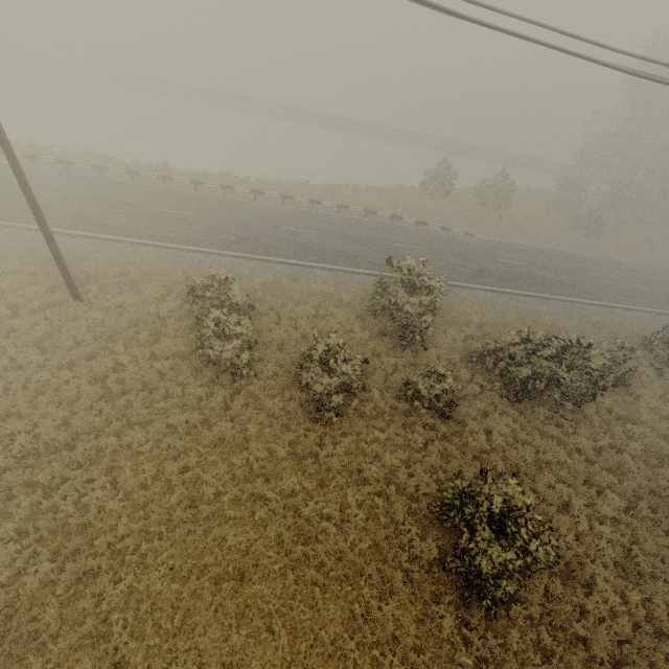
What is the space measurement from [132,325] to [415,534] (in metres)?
12.6

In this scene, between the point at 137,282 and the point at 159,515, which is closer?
the point at 159,515

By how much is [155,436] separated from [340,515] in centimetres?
620

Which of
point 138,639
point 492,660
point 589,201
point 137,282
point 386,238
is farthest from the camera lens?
point 589,201

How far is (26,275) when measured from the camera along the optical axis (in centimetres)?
1403

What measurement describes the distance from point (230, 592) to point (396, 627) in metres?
4.11

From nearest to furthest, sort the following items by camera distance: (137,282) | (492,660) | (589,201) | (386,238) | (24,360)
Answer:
(492,660), (24,360), (137,282), (386,238), (589,201)

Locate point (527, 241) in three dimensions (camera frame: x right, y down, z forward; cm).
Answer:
(1578, -757, 2738)

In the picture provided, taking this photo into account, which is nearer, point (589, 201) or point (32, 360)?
point (32, 360)

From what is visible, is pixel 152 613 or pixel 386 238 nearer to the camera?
pixel 152 613

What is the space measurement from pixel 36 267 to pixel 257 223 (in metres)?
11.1

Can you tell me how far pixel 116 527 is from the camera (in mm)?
8250

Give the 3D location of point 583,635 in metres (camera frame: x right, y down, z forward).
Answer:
(6.24, 7.52, 8.37)

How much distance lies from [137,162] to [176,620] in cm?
2795

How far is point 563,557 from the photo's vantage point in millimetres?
9828

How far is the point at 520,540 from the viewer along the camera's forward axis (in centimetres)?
748

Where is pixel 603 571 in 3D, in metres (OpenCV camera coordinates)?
(7.52, 6.61, 9.34)

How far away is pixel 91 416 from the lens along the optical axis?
10242 mm
